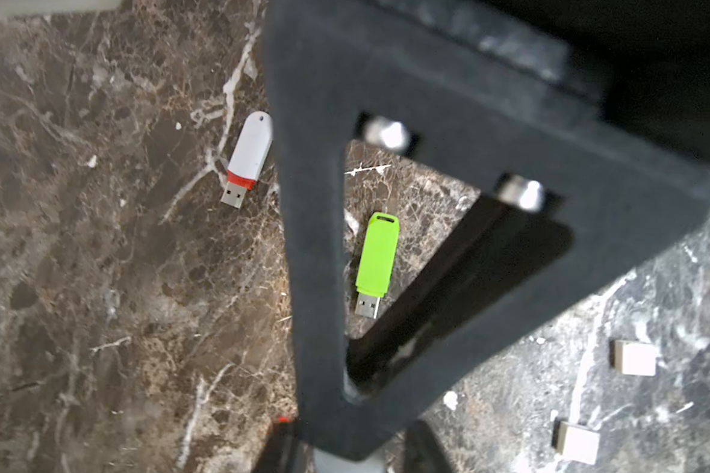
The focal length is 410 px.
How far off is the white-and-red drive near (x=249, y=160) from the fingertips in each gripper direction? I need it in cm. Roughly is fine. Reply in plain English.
You'd move 6 centimetres left, 1 centimetre up and 16 centimetres forward.
